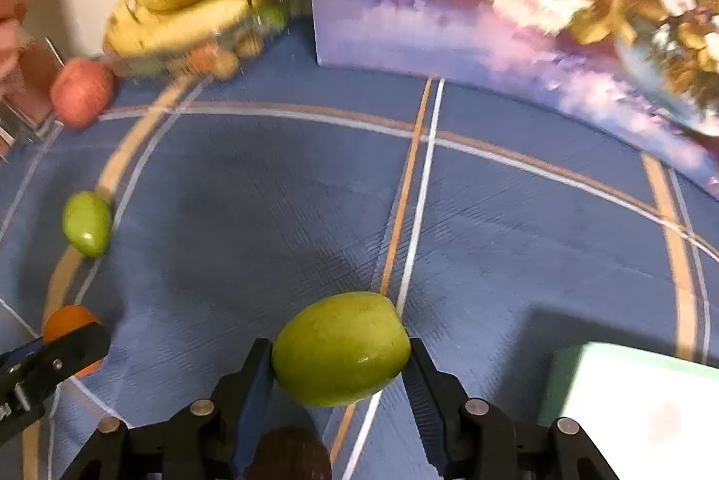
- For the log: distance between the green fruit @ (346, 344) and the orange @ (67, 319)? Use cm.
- My estimate is 14.9 cm.
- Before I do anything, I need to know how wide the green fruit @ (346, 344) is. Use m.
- Maybe 0.046 m.
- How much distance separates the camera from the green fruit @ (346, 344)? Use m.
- The green fruit @ (346, 344) sits about 0.097 m away.
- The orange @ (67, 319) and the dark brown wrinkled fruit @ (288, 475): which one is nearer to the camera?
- It looks like the dark brown wrinkled fruit is nearer.
